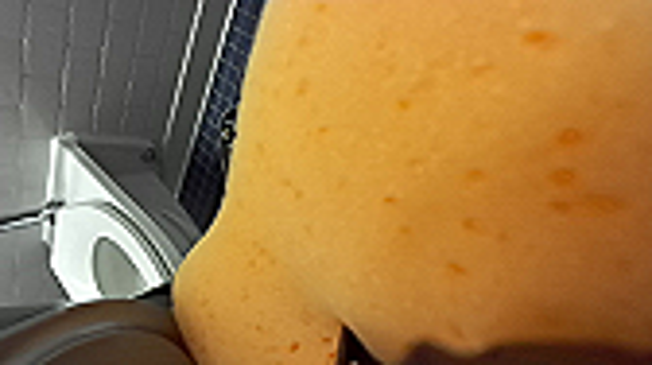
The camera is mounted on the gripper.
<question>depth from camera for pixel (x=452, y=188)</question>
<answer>5.8 centimeters</answer>
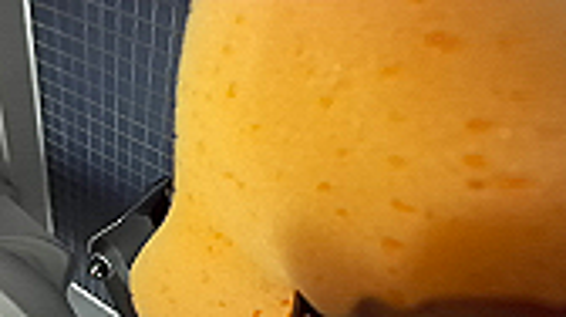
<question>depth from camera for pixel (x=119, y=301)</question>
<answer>55.2 centimeters</answer>
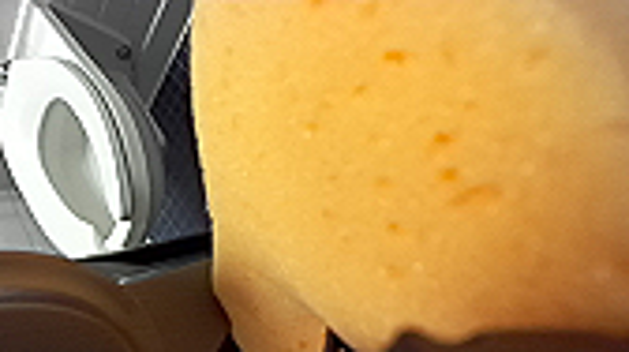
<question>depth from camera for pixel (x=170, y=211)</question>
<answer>117.9 centimeters</answer>
